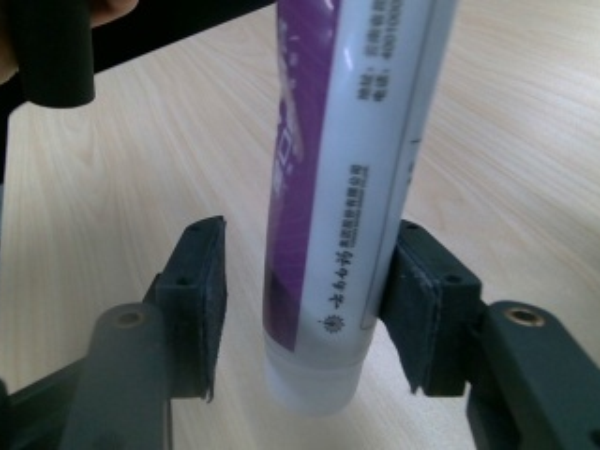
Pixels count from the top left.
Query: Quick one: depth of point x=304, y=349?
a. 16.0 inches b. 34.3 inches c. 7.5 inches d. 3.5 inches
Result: d.
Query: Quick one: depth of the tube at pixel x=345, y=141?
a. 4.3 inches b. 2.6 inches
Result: b.
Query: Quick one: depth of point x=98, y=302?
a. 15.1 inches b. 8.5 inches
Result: b.
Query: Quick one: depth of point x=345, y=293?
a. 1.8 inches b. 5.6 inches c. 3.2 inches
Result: c.
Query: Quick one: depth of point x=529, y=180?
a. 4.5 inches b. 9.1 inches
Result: b.
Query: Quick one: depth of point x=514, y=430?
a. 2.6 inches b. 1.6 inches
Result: a.
